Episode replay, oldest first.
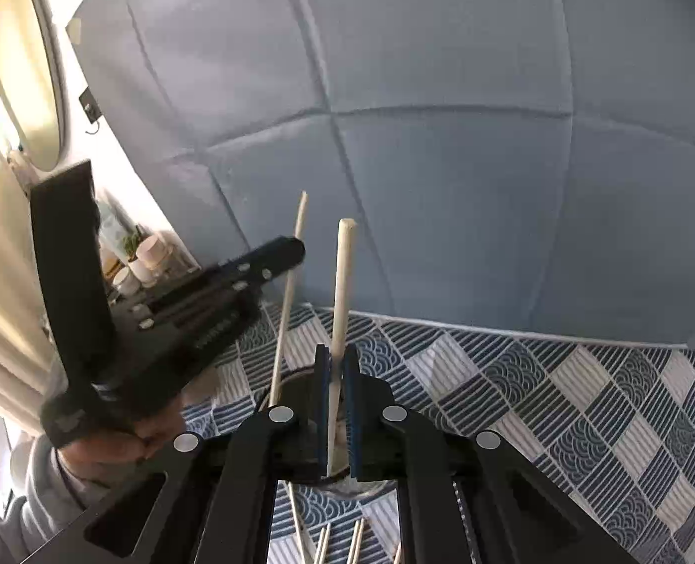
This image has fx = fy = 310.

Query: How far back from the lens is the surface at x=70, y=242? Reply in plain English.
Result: The camera sees the surface at x=70, y=242 at a depth of 75 millimeters.
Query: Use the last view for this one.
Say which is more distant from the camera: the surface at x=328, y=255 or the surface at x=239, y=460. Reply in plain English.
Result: Looking at the surface at x=328, y=255 and the surface at x=239, y=460, the one further back is the surface at x=328, y=255.
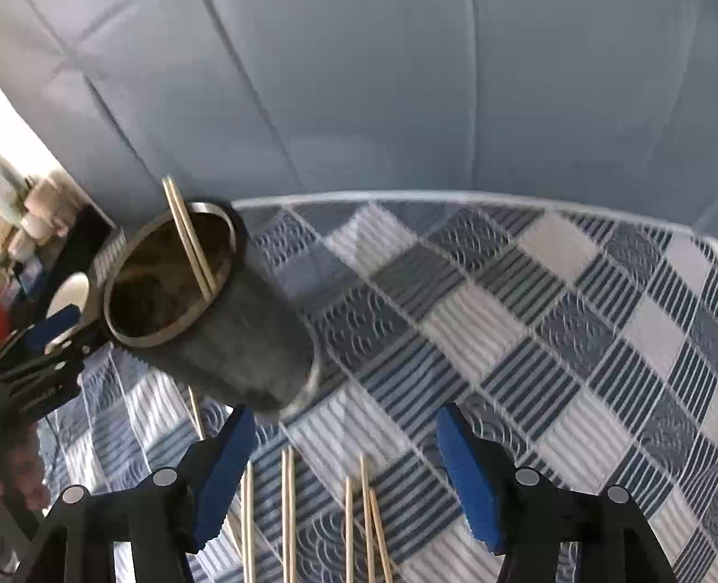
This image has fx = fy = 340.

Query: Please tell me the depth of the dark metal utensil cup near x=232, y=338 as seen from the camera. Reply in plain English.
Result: The image puts the dark metal utensil cup near x=232, y=338 at a depth of 177 millimeters.
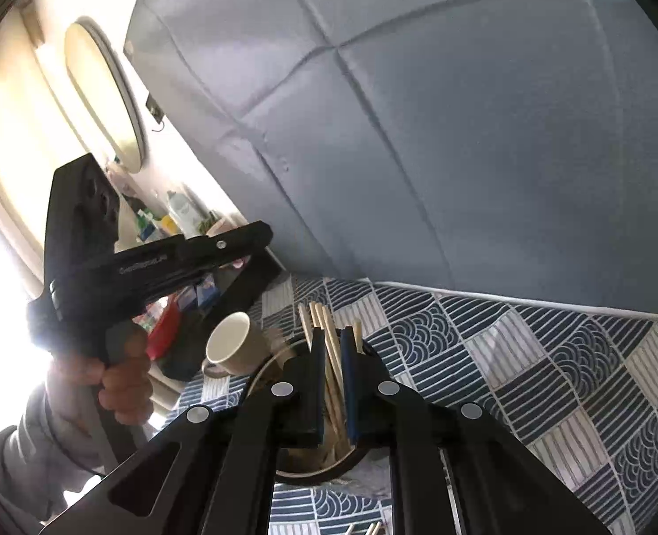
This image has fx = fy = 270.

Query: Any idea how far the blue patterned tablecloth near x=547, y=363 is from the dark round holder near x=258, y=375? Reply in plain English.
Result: The 3D distance between the blue patterned tablecloth near x=547, y=363 and the dark round holder near x=258, y=375 comes to 282 millimeters.
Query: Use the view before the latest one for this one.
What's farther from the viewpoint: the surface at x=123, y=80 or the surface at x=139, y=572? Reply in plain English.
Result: In terms of distance to the camera, between the surface at x=123, y=80 and the surface at x=139, y=572 the larger belongs to the surface at x=123, y=80.
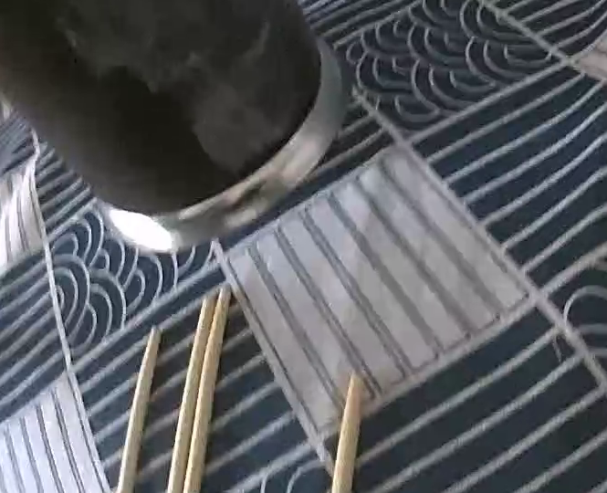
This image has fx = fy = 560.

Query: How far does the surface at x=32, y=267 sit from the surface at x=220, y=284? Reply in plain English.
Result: Straight-line distance, the surface at x=220, y=284 to the surface at x=32, y=267: 111 millimeters.
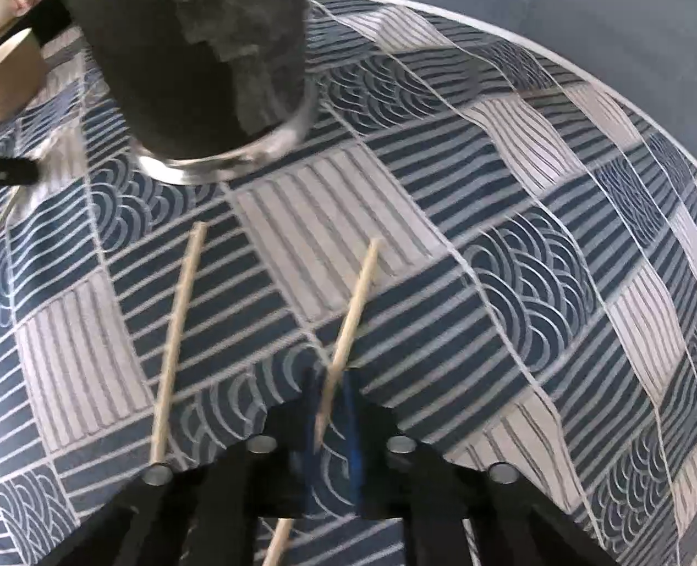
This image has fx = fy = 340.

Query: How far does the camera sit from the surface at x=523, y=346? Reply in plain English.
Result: The z-distance from the camera to the surface at x=523, y=346 is 141 millimeters.
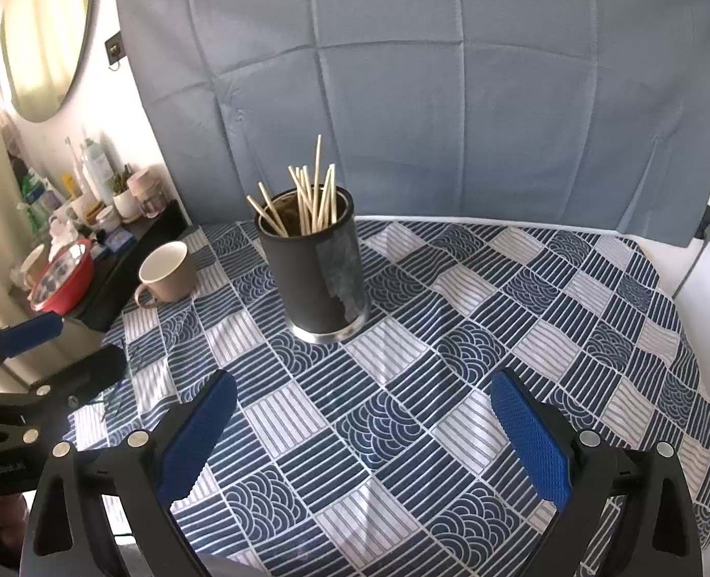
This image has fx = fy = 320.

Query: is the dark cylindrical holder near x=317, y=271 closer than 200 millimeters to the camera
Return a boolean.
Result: False
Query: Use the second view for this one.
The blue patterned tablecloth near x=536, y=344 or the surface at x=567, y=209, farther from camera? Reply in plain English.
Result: In terms of distance to the camera, between the blue patterned tablecloth near x=536, y=344 and the surface at x=567, y=209 the larger belongs to the surface at x=567, y=209.
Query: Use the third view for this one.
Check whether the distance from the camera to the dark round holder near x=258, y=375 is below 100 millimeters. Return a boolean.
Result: False
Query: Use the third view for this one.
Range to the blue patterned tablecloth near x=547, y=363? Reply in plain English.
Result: Along the camera's viewing axis, the blue patterned tablecloth near x=547, y=363 is 205 millimeters out.
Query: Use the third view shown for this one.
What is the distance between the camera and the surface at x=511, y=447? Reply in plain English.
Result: Seen from the camera, the surface at x=511, y=447 lies at a depth of 47 millimeters.
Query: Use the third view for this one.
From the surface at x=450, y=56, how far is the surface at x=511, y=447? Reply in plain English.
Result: The segment joining the surface at x=450, y=56 and the surface at x=511, y=447 has a length of 213 millimeters.
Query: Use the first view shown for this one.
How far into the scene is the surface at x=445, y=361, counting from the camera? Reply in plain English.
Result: The distance from the camera to the surface at x=445, y=361 comes out to 403 millimeters.
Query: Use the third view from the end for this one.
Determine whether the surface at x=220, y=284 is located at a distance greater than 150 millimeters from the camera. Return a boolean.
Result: True
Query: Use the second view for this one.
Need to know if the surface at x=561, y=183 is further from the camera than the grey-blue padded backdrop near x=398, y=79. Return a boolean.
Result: True
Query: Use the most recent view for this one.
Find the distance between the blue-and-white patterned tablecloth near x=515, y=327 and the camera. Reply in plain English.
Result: The blue-and-white patterned tablecloth near x=515, y=327 appears at a camera distance of 379 millimeters.
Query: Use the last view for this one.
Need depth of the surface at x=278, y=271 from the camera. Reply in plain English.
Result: Measured from the camera, the surface at x=278, y=271 is 337 millimeters away.
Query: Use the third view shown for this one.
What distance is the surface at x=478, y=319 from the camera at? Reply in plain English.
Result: The surface at x=478, y=319 appears at a camera distance of 292 millimeters.
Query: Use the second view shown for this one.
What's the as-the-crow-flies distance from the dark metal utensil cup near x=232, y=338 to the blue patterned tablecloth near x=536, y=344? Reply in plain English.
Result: The Euclidean distance from the dark metal utensil cup near x=232, y=338 to the blue patterned tablecloth near x=536, y=344 measures 252 millimeters.
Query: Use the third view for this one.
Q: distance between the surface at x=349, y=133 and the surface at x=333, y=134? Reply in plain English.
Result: The direct distance between the surface at x=349, y=133 and the surface at x=333, y=134 works out to 20 millimeters.
